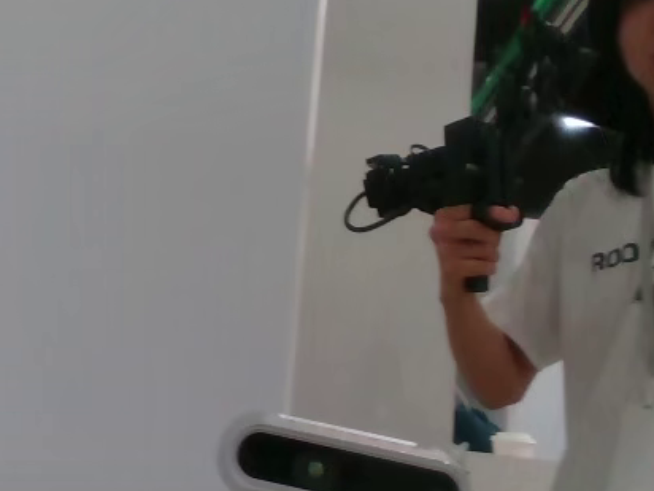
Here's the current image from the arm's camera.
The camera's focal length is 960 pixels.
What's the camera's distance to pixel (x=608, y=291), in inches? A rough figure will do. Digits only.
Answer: 41
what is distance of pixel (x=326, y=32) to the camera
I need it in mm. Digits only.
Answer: 1998
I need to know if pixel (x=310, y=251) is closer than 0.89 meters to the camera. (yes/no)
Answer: no
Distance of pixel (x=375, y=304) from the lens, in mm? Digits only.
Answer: 1850
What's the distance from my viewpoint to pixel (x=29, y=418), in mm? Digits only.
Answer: 785
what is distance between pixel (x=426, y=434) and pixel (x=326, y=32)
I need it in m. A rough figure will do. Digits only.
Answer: 0.83
